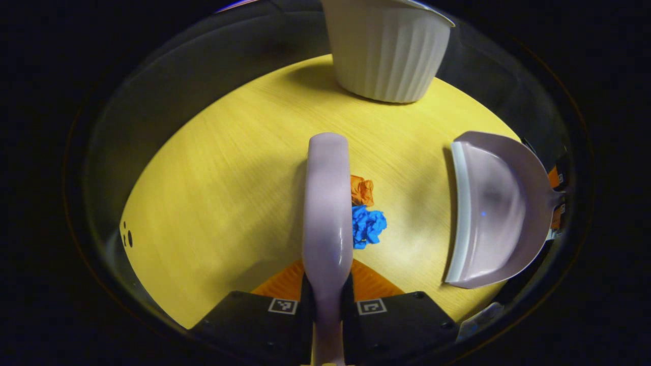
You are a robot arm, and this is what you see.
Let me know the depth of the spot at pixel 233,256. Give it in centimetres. ~14.7cm
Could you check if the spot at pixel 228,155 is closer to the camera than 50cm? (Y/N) Y
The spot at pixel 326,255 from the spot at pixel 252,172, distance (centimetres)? ~14.2cm
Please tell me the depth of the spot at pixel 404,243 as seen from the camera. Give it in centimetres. ~14.8cm
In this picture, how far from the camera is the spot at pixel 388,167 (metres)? ~0.180m
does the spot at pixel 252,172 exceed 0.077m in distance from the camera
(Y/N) Y
